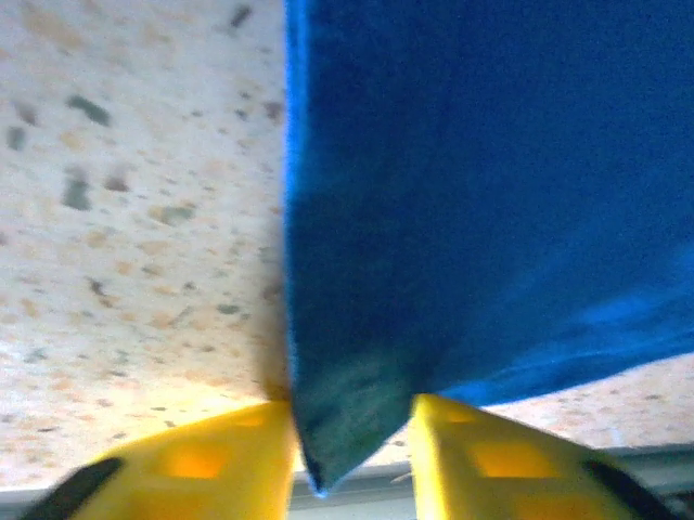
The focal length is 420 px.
Q: What depth does the camera see the surface at [217, 254] at (millimetres)? Roughly is fine.
A: 60 mm
Q: From the camera's point of view, is the surface at [608, 380] more than 65 mm away?
A: Yes
Q: How far is the surface at [612, 404] to the surface at [537, 401] (millimetres)? Roughly is fine.
A: 36 mm
Q: How far off is the surface at [537, 401] from whoever took this picture (millimetres)? Roughly is fine.
A: 118 mm
